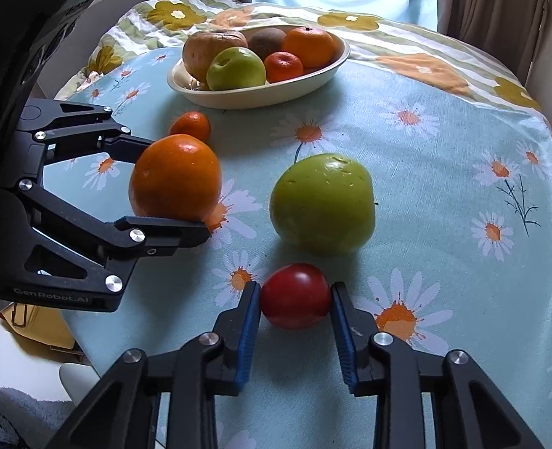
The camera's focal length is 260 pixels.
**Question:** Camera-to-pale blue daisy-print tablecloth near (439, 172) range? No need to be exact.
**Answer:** 16 cm.

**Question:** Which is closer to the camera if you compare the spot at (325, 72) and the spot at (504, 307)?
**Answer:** The spot at (504, 307).

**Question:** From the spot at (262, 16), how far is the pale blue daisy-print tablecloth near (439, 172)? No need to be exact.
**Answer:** 115 cm.

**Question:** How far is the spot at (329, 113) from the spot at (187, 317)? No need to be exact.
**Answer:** 19 cm.

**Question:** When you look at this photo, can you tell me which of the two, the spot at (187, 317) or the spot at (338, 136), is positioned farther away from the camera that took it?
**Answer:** The spot at (338, 136).

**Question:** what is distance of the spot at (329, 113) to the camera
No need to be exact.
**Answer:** 21 cm.

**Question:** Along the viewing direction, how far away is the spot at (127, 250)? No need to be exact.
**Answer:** 10 cm.

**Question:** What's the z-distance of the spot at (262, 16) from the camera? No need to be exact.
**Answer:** 87 cm.

